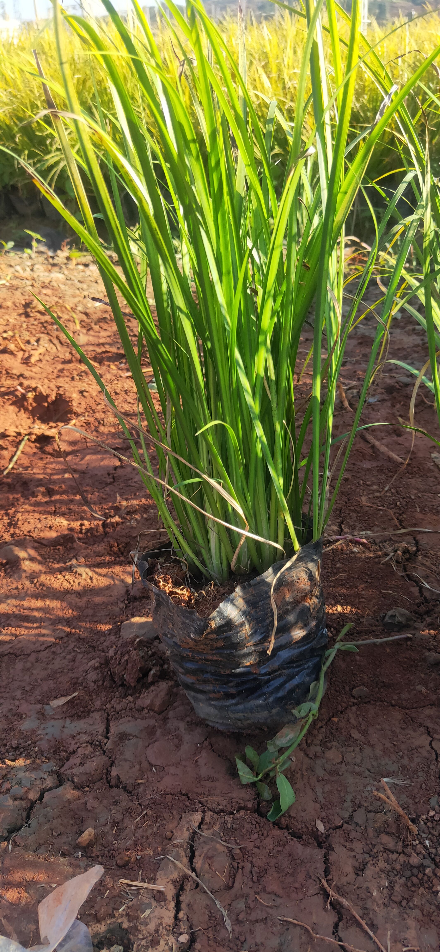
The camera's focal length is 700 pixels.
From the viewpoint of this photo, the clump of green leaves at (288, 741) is 589 millimeters away.
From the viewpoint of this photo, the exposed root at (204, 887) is 534 millimeters away.
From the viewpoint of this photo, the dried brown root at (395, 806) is 546 millimeters away.
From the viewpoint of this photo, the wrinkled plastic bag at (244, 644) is 567 millimeters away.
